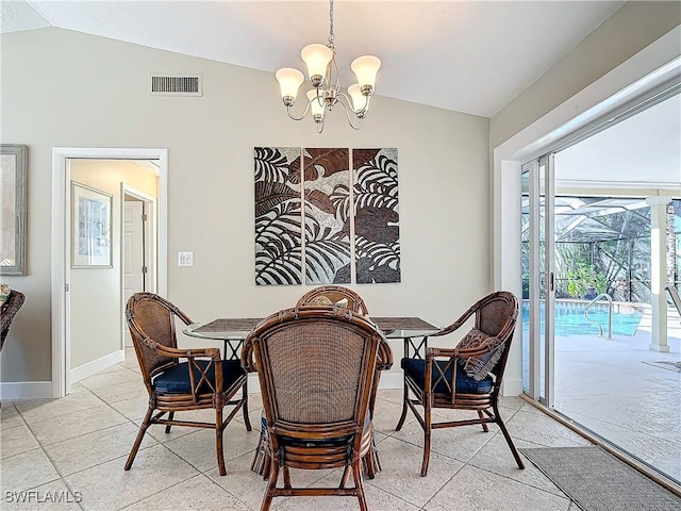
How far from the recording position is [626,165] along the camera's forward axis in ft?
13.7

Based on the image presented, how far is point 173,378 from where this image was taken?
7.42ft

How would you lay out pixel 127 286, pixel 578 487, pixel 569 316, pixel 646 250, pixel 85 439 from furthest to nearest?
pixel 127 286, pixel 569 316, pixel 646 250, pixel 85 439, pixel 578 487

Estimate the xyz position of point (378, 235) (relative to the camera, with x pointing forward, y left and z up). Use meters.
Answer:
(3.65, -0.34, 0.18)

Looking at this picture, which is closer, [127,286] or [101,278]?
[101,278]

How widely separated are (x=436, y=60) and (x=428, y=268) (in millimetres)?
1706

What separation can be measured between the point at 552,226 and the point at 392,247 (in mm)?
1287

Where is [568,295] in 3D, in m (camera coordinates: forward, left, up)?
(3.49, -1.95, -0.34)

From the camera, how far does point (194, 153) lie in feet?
11.7

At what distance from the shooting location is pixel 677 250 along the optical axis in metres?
2.90

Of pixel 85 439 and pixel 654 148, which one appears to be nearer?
pixel 85 439

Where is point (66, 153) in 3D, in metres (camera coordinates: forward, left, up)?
(3.45, 2.31, 0.86)

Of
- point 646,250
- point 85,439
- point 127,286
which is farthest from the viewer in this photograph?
point 127,286

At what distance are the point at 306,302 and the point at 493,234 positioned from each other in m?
1.85

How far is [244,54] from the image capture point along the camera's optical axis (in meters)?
3.37

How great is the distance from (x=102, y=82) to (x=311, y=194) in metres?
2.01

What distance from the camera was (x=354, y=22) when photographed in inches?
106

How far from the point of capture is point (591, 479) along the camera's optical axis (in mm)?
2098

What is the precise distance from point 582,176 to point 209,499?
15.5ft

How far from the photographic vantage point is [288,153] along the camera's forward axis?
3.60 m

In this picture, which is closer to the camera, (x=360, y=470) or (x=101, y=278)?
(x=360, y=470)

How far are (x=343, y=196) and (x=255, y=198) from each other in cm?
77

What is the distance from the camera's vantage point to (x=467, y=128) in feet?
12.3
